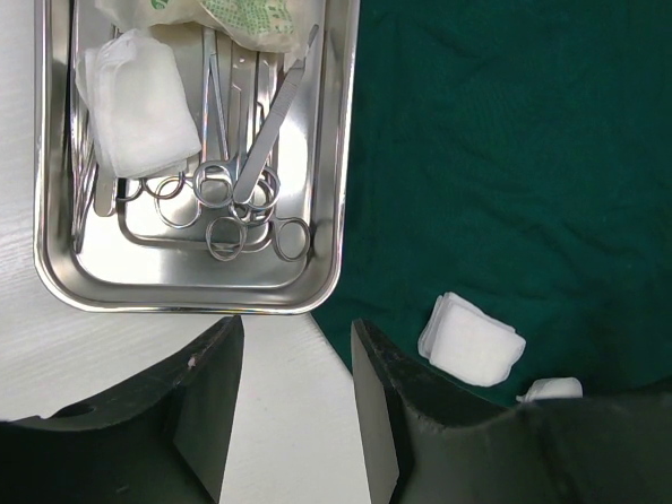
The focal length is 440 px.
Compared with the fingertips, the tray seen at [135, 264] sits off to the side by 4.0 in to the left.
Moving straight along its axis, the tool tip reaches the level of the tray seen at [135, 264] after 3.7 in.
